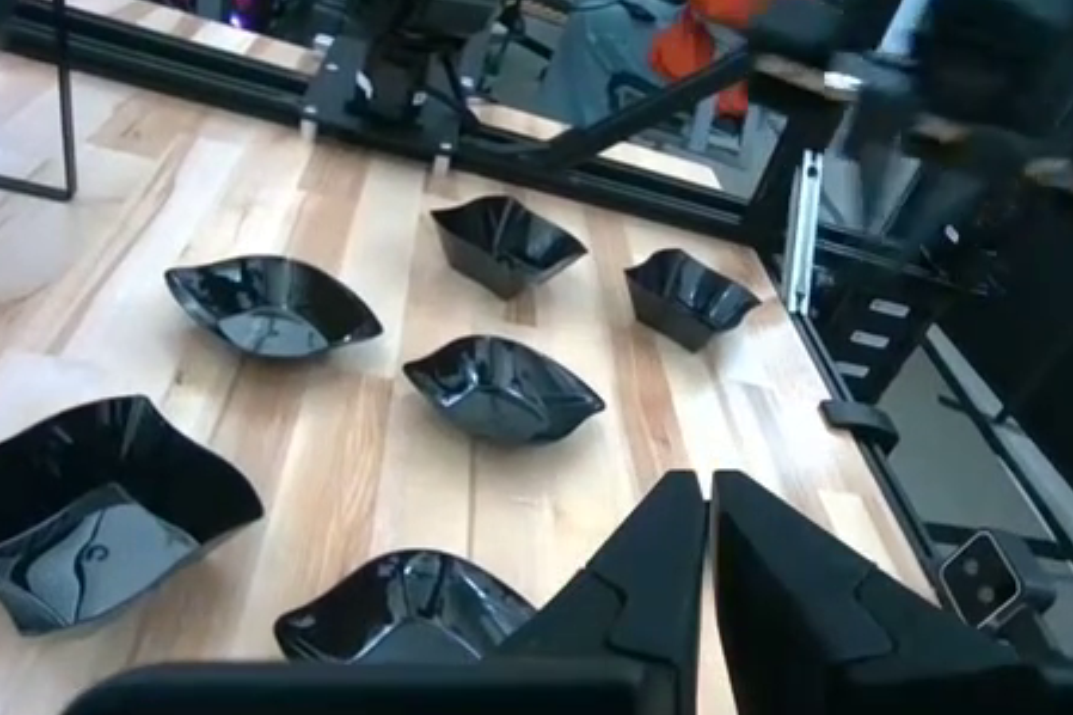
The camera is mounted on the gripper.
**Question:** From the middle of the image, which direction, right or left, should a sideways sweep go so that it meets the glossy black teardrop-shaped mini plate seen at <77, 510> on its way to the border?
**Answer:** Left.

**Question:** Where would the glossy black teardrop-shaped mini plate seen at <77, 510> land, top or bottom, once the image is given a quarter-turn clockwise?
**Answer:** Top.

